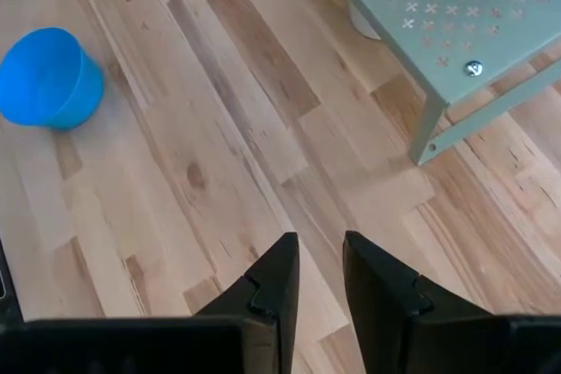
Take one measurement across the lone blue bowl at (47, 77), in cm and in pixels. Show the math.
Physical size: about 12.1 cm
Edges: (12, 45), (79, 124)
Size in pixels = sqrt((79 - 12)^2 + (124 - 45)^2) = 104 px
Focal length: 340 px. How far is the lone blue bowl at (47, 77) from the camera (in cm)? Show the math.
Distance = focal length * physical size / size in pixels = 340 * 12.1 / 104 = 39.6 cm
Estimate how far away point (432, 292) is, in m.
0.066
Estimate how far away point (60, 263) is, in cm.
37.7
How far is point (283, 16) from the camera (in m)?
0.379
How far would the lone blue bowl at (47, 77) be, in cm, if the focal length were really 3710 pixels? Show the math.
Distance = focal length * physical size / size in pixels = 3710 * 12.1 / 104 = 431.6 cm
